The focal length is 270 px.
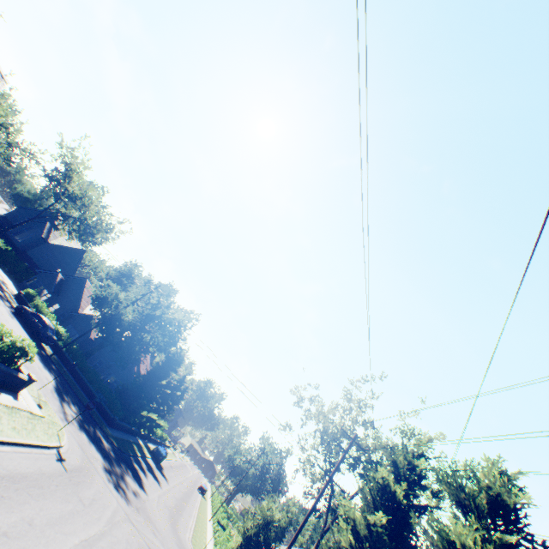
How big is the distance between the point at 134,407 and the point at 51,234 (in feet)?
122

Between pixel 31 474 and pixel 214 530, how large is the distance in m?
35.0

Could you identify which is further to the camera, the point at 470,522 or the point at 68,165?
the point at 68,165

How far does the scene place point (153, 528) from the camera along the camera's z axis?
57.2 ft

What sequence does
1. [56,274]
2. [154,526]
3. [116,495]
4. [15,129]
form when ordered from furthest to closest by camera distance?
[15,129], [56,274], [154,526], [116,495]

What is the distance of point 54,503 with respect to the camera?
10102 millimetres

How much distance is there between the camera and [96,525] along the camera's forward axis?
11.6 m

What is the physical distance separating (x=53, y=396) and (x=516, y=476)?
83.2ft

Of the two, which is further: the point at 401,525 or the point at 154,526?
the point at 154,526

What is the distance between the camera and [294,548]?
4366 cm

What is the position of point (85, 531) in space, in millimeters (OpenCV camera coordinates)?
(-7289, 9900, 10578)

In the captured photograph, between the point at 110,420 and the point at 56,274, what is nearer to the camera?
the point at 110,420

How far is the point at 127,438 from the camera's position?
99.1ft

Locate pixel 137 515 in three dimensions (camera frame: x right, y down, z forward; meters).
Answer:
(-8.30, 14.60, 16.66)

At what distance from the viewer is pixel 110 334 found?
1252 inches

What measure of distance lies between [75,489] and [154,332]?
74.4ft

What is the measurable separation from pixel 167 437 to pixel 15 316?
45689mm

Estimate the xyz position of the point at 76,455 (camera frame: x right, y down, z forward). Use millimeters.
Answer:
(-10788, 9899, 14977)

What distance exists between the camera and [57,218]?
40.3 metres

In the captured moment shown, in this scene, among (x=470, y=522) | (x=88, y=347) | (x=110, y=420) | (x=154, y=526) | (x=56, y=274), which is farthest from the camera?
(x=56, y=274)

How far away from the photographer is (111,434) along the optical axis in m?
25.0

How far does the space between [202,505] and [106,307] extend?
3775 centimetres

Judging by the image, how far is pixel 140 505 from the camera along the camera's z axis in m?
18.3
